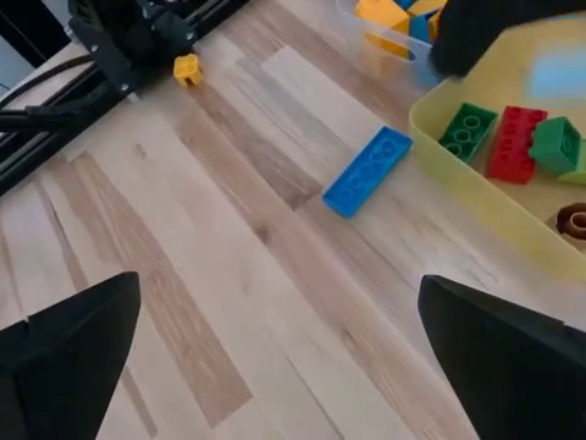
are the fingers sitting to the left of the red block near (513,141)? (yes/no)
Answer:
Yes
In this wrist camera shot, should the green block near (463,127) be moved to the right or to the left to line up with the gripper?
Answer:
Left
